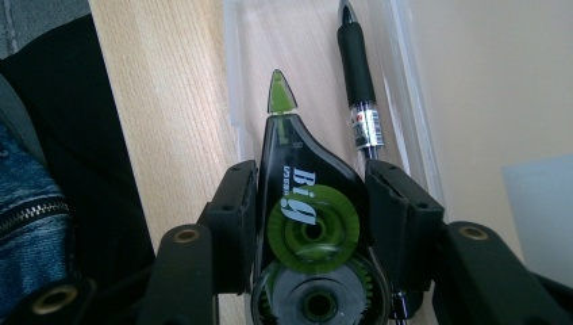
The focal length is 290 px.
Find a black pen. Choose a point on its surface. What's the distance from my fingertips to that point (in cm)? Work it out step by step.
Where the fingertips would meet: pixel (309, 179), depth ≈ 11.2 cm
Black pen: pixel (369, 141), depth ≈ 12.3 cm
Forward = object depth - fingertip depth = 12.3 - 11.2 = 1.1 cm
Right of the fingertips ≈ 2.6 cm
Down from the fingertips ≈ -1.5 cm
Straight-line distance = √(forward² + right² + down²) = √(1.1² + 2.6² + (-1.5)²) = 3.2 cm
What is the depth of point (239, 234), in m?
0.07
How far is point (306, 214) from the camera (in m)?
0.09
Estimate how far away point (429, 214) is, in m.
0.07
